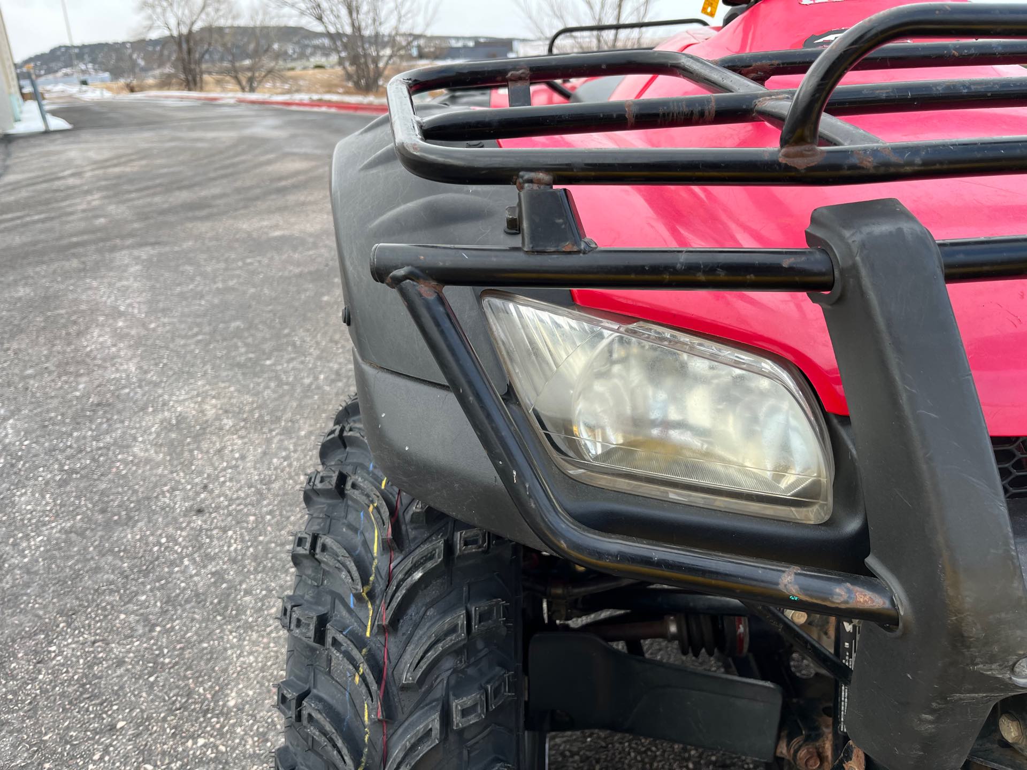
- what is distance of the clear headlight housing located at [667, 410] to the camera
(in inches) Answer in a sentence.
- It's roughly 31.9 inches from the lens.
